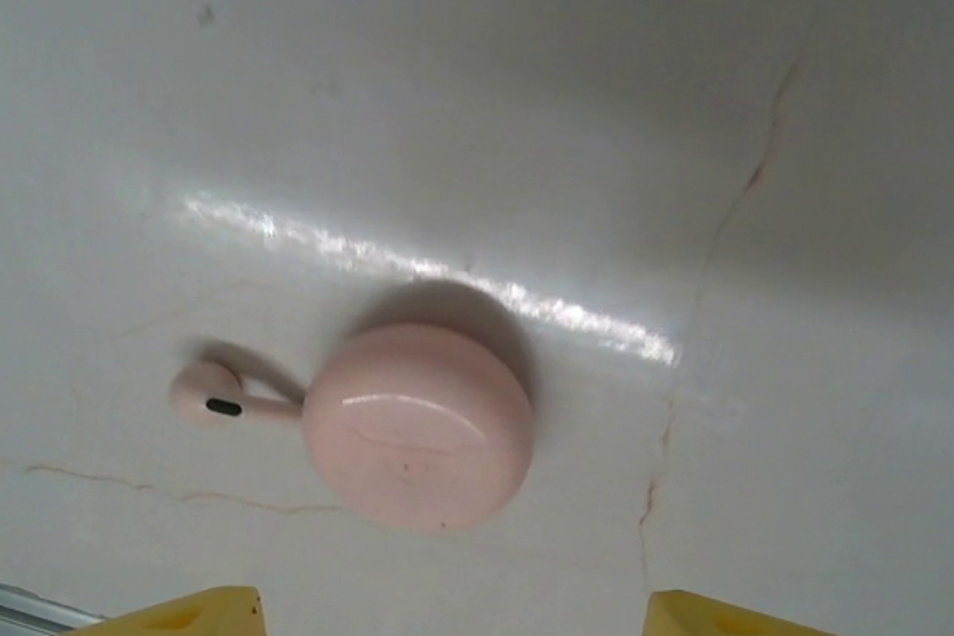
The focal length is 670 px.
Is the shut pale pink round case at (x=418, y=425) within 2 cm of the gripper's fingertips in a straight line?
no
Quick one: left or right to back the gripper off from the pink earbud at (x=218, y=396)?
right
